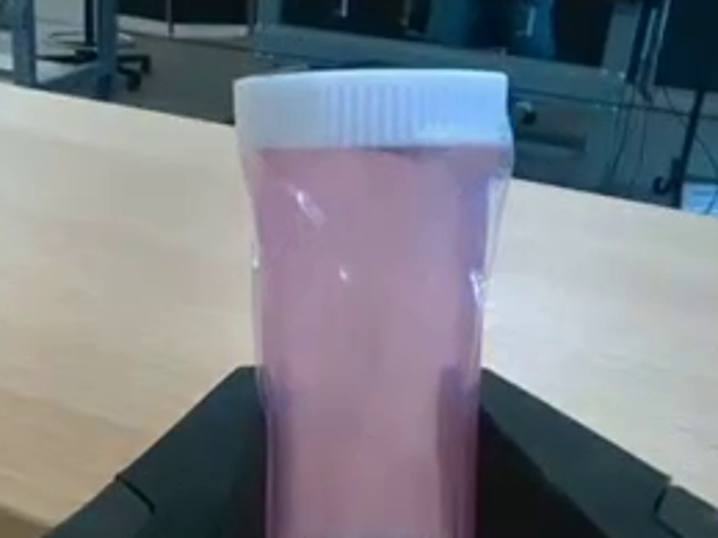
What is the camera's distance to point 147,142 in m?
0.28

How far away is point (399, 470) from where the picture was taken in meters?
0.09

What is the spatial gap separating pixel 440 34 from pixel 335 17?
0.37m

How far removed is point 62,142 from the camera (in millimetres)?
272

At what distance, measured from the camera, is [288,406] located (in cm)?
8.7

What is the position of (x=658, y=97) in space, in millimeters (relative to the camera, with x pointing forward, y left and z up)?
(3378, -1089, 631)

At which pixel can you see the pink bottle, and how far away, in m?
[374, 398], 0.085 m

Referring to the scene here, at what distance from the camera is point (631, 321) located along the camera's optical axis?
0.637 ft

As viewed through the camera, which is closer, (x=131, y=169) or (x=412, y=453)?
(x=412, y=453)

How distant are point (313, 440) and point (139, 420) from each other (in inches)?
2.44

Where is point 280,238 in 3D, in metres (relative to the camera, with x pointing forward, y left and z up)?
(0.084, 0.008, 0.003)

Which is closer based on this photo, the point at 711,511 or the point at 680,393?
the point at 711,511

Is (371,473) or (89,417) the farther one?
(89,417)

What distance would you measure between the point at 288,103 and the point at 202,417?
0.109 ft

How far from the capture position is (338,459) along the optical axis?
8.6cm

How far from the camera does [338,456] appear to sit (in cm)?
8.6

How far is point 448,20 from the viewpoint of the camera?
10.185ft

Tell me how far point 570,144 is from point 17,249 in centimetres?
298.6
